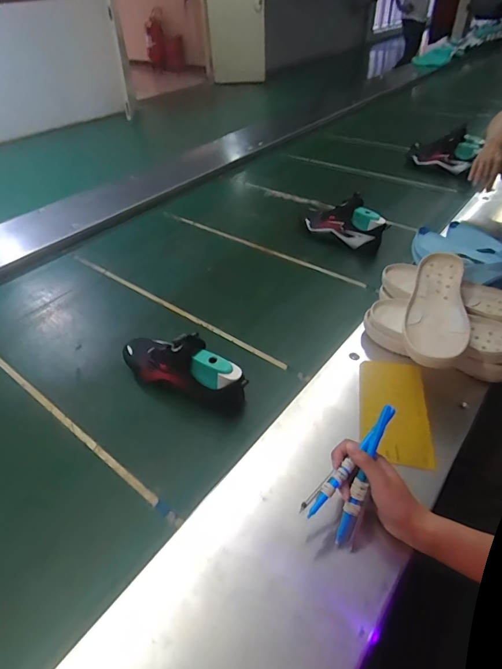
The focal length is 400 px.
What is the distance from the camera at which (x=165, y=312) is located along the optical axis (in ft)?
2.758

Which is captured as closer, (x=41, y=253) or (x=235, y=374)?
(x=235, y=374)

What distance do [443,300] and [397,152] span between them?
1.058 metres

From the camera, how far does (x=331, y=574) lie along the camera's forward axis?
44.9 cm

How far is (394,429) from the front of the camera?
57.4 centimetres

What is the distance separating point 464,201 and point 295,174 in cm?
54.3

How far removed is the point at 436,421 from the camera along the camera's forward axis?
0.585m

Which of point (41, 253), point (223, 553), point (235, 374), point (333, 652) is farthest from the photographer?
point (41, 253)

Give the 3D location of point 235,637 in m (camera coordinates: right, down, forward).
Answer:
(-0.016, 0.308, 0.403)

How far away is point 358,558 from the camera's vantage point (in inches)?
18.22

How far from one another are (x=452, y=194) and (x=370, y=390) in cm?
86.5

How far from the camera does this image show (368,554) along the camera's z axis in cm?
46.6

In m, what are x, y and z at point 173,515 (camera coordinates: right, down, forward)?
(-0.102, 0.240, 0.525)

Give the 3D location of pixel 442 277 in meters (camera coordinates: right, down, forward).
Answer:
(0.334, -0.100, 0.694)

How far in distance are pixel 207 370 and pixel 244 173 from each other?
0.917 m

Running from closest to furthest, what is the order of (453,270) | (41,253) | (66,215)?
(453,270)
(41,253)
(66,215)

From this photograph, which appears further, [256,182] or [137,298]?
[256,182]

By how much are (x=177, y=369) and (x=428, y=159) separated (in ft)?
3.700

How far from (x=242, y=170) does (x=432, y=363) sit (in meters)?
1.005

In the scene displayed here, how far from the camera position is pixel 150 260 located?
0.969 metres

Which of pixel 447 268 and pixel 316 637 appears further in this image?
pixel 447 268

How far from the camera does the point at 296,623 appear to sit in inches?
16.28

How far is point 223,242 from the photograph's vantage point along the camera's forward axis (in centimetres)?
102.6
